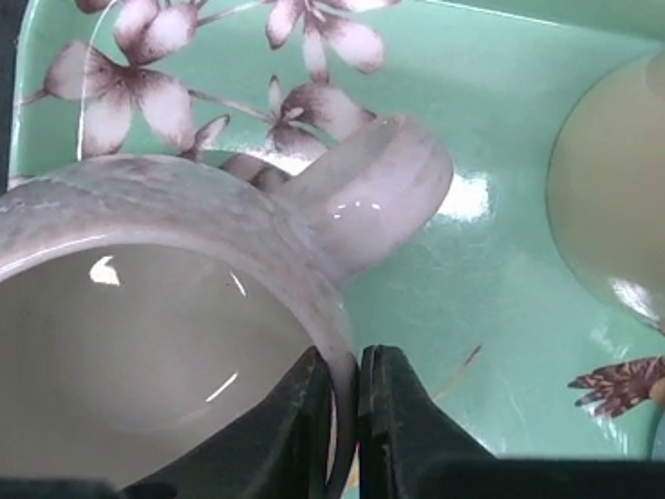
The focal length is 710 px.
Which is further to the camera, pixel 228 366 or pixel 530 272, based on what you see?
pixel 530 272

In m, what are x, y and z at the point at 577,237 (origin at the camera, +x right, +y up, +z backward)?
(0.065, 0.003, -0.185)

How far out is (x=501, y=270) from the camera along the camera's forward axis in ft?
0.69

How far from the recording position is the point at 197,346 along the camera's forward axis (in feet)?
0.57

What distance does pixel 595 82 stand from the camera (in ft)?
0.66

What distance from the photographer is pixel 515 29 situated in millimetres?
200

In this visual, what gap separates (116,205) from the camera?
12.3 cm

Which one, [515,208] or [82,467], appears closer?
[82,467]

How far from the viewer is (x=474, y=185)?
206mm

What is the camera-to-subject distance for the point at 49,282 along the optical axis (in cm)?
15.5

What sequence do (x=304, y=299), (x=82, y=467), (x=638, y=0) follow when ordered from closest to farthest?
(x=304, y=299) → (x=82, y=467) → (x=638, y=0)

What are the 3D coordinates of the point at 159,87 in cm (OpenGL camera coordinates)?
(-4.8, 4.5, -20.4)

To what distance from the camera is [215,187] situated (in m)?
0.14

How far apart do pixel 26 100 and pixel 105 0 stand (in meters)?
0.03

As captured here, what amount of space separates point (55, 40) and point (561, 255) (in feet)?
0.50

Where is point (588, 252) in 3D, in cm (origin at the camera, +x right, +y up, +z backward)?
(6.6, -0.1, -18.0)

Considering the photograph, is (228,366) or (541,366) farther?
(541,366)

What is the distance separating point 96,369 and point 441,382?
0.10 meters

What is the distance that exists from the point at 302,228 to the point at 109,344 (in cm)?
6.1

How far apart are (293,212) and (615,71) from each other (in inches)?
4.40

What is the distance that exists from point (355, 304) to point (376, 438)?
4.73 inches

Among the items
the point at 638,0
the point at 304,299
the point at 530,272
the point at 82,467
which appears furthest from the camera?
the point at 530,272

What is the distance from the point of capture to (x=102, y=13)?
7.89 inches
